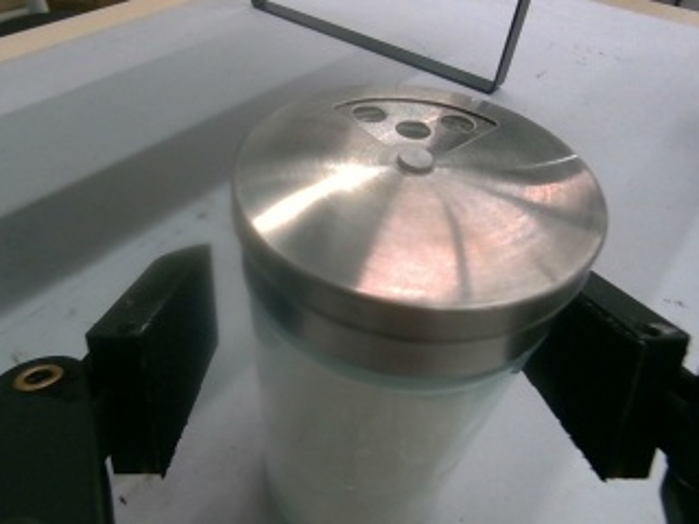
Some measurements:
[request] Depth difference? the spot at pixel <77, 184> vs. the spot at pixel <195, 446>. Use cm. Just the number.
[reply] 7.4
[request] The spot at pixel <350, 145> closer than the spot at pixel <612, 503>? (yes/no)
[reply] yes
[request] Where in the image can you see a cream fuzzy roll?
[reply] not in this picture
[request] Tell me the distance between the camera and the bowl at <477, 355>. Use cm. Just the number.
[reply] bowl not found
